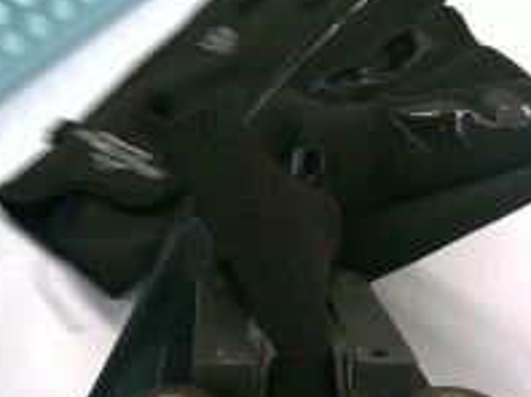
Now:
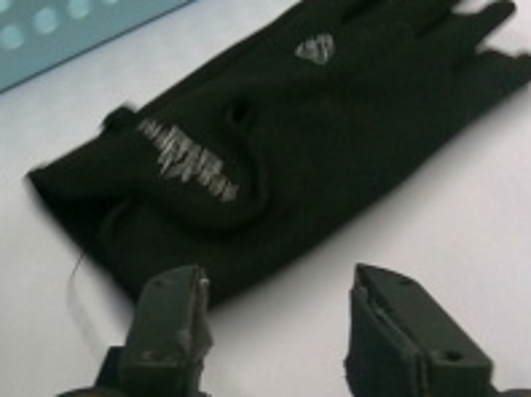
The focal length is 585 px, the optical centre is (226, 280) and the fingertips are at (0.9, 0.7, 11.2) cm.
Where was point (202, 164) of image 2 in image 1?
[133, 155]
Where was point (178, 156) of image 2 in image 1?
[112, 152]
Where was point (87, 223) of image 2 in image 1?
[42, 222]
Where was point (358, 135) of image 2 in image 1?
[261, 108]
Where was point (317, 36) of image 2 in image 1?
[215, 29]
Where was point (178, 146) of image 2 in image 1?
[111, 143]
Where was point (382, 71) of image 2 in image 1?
[276, 49]
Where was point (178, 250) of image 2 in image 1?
[120, 231]
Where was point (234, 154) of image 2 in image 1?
[158, 141]
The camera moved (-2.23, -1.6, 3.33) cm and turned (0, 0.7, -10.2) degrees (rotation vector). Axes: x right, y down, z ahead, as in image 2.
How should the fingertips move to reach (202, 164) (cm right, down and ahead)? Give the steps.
In image 1: (133, 155)
Lens distortion: small
Corrected for the turn = (133, 155) rotated by (0, -0.7, 10.2) degrees = (149, 140)
Parallax in x = 149 - 202 = -53 px
Pixels from centre = 149 - 226 = -77 px
Depth = (focal length * move right - pixels from centre * move ahead) / parallax = (585 * (-2.23) - (-77) * 3.33) / (-53) = (-1304.55 - (-256.41)) / (-53) = -1048.14 / (-53) = 19.8 cm
Right of the camera = (x - centre x) * depth / focal length = (202 - 226) * 19.8 / 585 = -0.8 cm
Down from the camera = (y - centre y) * depth / focal length = (164 - 280) * 19.8 / 585 = -3.9 cm
Offset = (right, down, depth) - fingertips = (-0.8, -3.9, 19.8) - (0.9, 0.7, 11.2) = (-1.7, -4.6, 8.6) cm
Between the fingers? no
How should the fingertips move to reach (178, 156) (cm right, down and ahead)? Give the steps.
In image 1: (112, 152)
Lens distortion: small
Corrected for the turn = (112, 152) rotated by (0, -0.7, 10.2) degrees = (129, 133)
Parallax in x = 129 - 178 = -49 px
Pixels from centre = 129 - 226 = -97 px
Depth = (focal length * move right - pixels from centre * move ahead) / parallax = (585 * (-2.23) - (-97) * 3.33) / (-49) = (-1304.55 - (-323.01)) / (-49) = -981.54 / (-49) = 20.0 cm
Right of the camera = (x - centre x) * depth / focal length = (178 - 226) * 20.0 / 585 = -1.6 cm
Down from the camera = (y - centre y) * depth / focal length = (156 - 280) * 20.0 / 585 = -4.2 cm
Offset = (right, down, depth) - fingertips = (-1.6, -4.2, 20.0) - (0.9, 0.7, 11.2) = (-2.5, -4.9, 8.8) cm
Between the fingers? no
